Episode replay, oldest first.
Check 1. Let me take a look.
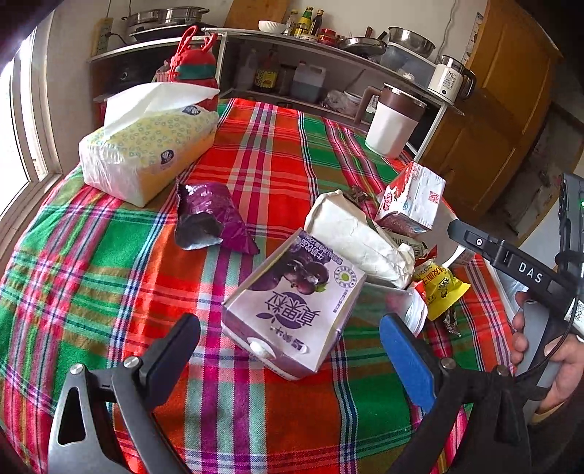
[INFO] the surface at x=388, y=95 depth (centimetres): 29.6
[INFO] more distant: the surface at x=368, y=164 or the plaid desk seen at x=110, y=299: surface at x=368, y=164
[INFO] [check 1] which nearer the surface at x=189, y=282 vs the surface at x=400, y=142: surface at x=189, y=282
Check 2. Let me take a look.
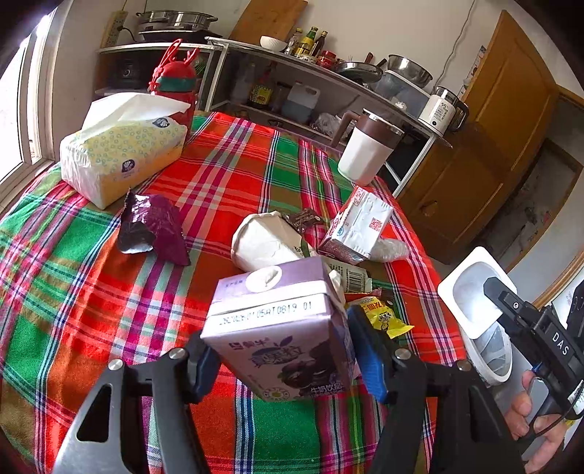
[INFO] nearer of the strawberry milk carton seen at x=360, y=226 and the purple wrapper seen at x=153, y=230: purple wrapper
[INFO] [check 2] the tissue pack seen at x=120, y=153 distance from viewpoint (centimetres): 15.3
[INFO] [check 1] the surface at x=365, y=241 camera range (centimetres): 14.2
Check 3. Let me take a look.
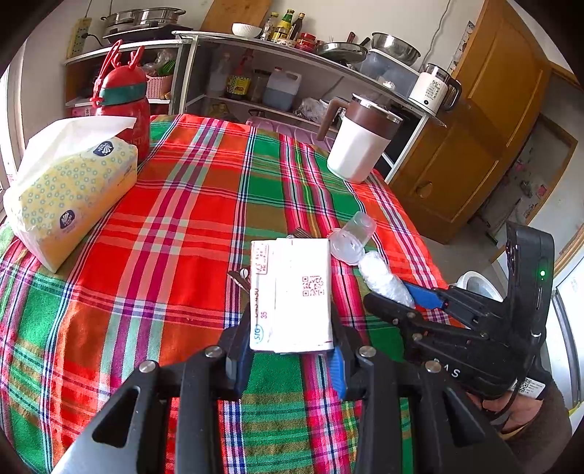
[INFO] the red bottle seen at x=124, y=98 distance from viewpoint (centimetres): 15.2
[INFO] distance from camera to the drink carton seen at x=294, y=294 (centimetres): 10.1
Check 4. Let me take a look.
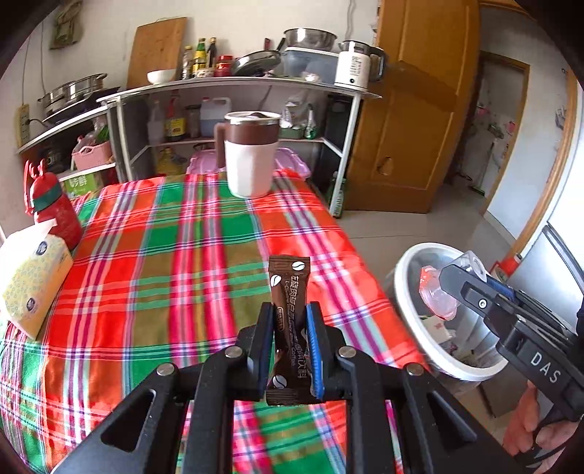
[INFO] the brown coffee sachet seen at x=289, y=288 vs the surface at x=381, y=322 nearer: brown coffee sachet seen at x=289, y=288
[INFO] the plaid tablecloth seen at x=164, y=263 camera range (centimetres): 24.0
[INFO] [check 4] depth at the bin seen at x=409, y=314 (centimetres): 22.4
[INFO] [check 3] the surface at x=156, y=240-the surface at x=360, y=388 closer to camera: surface at x=360, y=388
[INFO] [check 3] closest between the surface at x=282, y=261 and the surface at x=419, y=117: surface at x=282, y=261
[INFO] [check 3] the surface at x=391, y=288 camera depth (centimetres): 18.5
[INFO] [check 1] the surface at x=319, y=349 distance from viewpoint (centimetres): 9.1
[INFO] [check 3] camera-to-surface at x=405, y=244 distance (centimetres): 28.1
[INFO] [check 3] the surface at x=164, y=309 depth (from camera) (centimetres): 13.3
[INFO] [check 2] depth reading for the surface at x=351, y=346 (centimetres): 9.1
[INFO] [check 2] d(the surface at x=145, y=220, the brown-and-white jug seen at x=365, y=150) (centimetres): 36.0
